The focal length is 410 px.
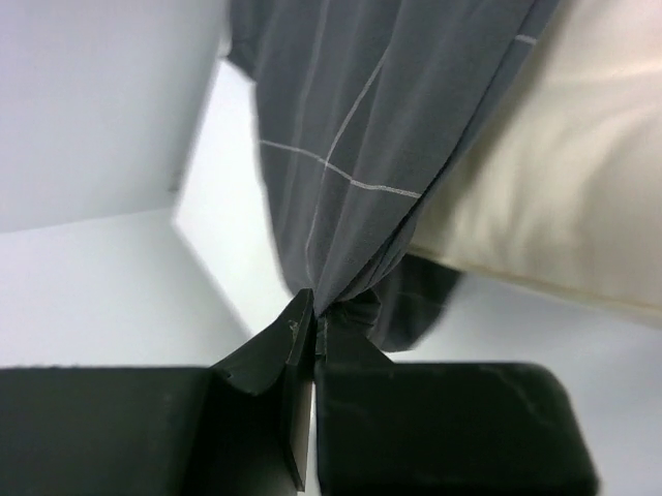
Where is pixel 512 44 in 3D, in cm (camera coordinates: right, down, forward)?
(5.5, -6.4, 12.3)

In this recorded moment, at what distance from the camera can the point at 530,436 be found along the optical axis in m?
0.030

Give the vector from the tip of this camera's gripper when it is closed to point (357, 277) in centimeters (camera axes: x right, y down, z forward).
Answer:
(1.3, -0.9, -2.1)

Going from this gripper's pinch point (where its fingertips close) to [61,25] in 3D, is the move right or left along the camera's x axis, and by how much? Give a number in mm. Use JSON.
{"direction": "left", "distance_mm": 281}

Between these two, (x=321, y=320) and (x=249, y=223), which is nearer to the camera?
(x=321, y=320)

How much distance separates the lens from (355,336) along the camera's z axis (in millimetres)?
97

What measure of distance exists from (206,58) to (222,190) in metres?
0.183

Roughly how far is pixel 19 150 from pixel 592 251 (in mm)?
618

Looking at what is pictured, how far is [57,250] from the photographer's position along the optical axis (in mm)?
611

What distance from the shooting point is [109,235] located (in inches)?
26.35

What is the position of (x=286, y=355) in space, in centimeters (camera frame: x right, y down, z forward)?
(-1.0, 2.2, 8.6)

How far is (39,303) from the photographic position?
1.822 feet

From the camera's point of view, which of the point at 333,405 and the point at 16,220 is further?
the point at 16,220

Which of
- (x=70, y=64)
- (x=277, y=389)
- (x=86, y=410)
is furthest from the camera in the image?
(x=70, y=64)

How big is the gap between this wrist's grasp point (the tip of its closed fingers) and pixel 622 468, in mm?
295

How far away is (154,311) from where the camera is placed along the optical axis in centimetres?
62.8

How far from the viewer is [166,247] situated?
0.709 m

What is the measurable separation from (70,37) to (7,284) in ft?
1.122

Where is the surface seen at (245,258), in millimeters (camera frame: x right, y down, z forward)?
(-120, 7, 553)

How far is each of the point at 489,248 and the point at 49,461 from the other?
0.143 metres

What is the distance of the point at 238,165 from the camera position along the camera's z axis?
51.4 centimetres

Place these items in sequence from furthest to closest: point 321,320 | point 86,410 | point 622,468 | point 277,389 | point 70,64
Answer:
point 70,64
point 622,468
point 321,320
point 277,389
point 86,410

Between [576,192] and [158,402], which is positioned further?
[576,192]

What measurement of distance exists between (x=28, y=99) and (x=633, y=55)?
0.568 m

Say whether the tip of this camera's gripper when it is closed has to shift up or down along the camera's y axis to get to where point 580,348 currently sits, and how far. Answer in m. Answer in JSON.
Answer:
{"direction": "down", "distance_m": 0.053}

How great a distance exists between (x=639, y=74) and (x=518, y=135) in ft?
0.112

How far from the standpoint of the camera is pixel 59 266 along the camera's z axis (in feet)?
1.963
